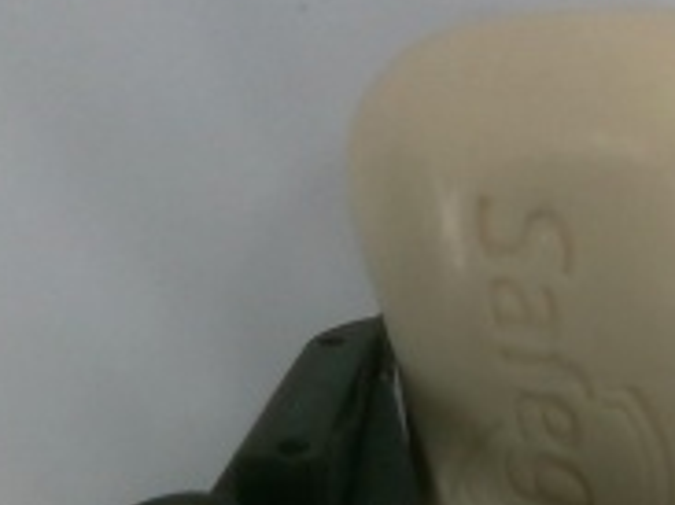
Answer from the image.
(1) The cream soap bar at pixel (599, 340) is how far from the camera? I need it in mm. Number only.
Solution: 73
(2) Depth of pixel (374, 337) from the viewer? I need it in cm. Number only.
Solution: 9.6
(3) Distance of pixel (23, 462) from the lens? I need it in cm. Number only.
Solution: 14.1
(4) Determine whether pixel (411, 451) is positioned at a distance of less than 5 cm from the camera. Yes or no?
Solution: No
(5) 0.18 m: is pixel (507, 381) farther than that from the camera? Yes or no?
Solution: No
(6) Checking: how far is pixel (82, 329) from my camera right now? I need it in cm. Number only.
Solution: 13.3
